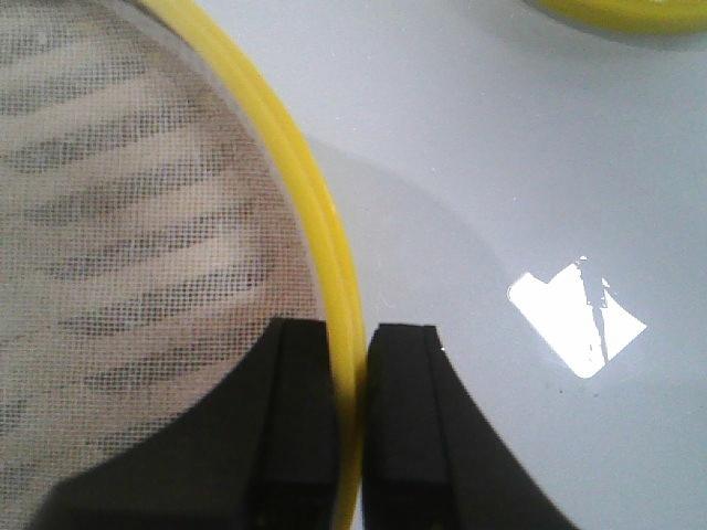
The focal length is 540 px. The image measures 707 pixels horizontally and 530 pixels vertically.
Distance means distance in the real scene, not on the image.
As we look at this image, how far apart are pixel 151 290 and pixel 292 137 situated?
71 millimetres

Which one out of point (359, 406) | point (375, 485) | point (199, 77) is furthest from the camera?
point (199, 77)

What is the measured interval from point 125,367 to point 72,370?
1.5 cm

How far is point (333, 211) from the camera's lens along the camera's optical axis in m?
0.110

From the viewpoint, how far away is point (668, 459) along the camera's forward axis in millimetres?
235

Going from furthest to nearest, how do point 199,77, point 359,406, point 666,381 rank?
point 666,381 → point 199,77 → point 359,406

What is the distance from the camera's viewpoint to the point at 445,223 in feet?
0.784

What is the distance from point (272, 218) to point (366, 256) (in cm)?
9.3

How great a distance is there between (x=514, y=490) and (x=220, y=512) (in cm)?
3.7

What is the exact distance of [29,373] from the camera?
153mm

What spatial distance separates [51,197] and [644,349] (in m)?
0.235

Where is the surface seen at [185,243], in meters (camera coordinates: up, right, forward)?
(-0.001, -0.048, 0.152)

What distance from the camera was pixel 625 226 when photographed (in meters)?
0.240

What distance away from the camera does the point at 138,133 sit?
0.501 ft

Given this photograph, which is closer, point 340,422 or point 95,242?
point 340,422

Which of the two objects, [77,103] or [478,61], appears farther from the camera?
[478,61]

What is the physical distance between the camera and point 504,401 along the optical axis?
0.773ft

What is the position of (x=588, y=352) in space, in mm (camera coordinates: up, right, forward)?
(-49, 102, 237)

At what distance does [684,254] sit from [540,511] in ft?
0.699

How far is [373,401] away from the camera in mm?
89

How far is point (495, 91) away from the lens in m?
0.242

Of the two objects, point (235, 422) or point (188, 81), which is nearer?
point (235, 422)

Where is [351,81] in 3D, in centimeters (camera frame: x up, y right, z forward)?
(7.1, -0.1, 24.1)
